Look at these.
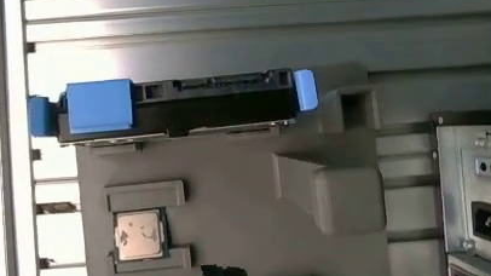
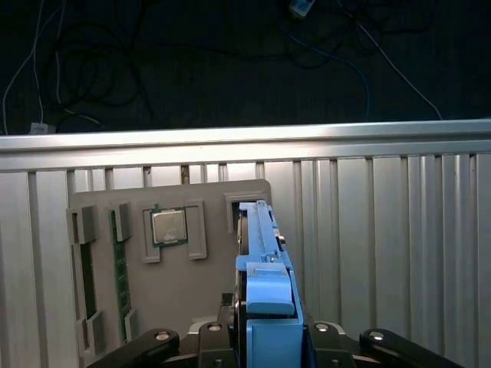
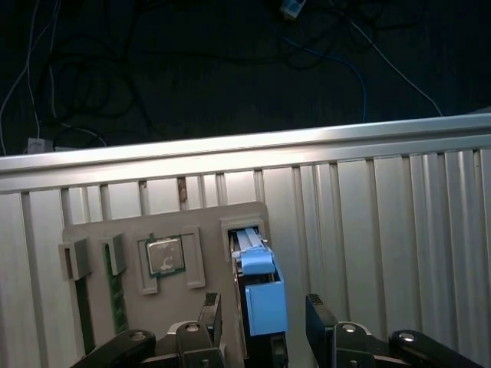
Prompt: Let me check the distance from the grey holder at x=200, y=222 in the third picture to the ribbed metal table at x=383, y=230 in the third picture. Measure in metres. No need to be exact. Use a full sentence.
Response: As the crow flies, the grey holder at x=200, y=222 in the third picture to the ribbed metal table at x=383, y=230 in the third picture is 0.19 meters.

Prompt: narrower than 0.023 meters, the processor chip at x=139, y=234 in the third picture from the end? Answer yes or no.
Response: No

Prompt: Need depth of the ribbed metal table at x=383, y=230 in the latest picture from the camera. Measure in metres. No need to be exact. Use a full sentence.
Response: The estimated depth of the ribbed metal table at x=383, y=230 in the latest picture from the camera is 0.33 meters.

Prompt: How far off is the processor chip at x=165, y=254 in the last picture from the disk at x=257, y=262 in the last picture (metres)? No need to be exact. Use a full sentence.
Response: The straight-line distance between the disk at x=257, y=262 in the last picture and the processor chip at x=165, y=254 in the last picture is 0.17 meters.

